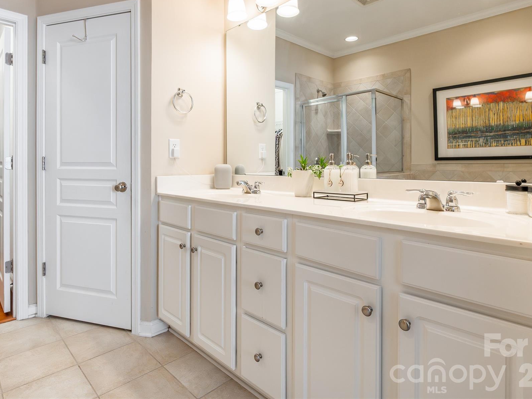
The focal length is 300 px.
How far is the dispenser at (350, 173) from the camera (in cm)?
147.2
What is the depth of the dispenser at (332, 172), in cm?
153.5
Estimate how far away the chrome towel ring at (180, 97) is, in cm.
200.8
